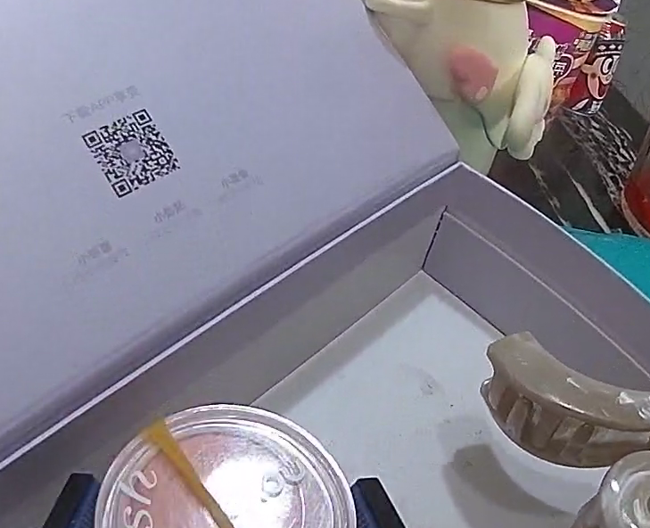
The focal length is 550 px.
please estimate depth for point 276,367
16.7 cm

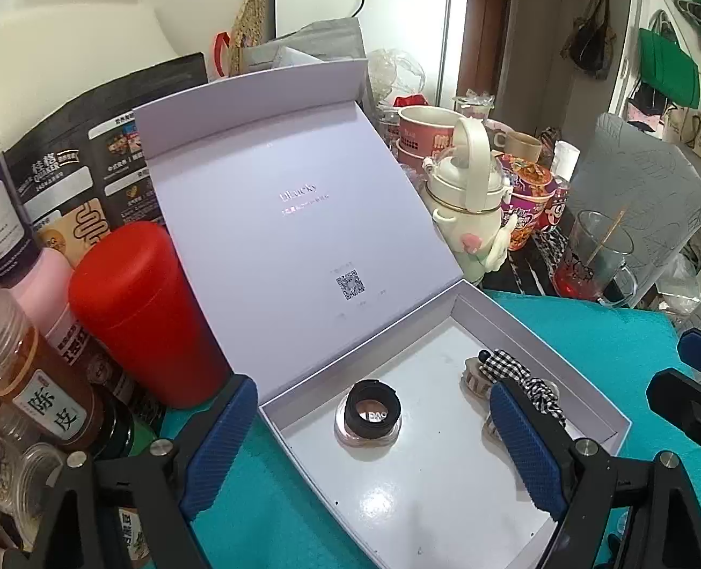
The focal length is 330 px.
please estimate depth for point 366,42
67.9 cm

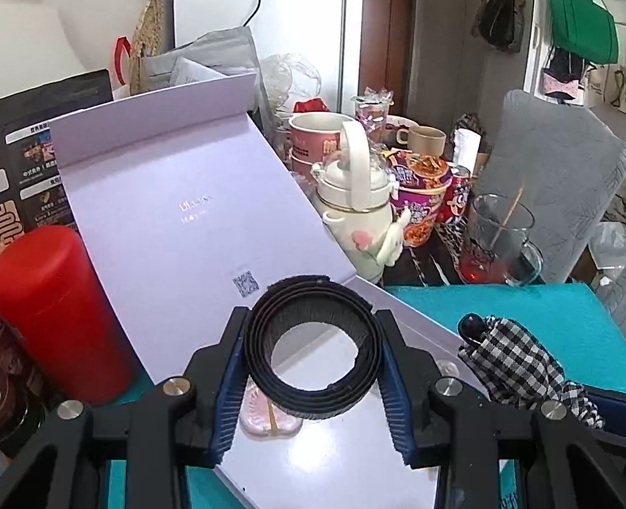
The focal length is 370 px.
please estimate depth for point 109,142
28.9 cm

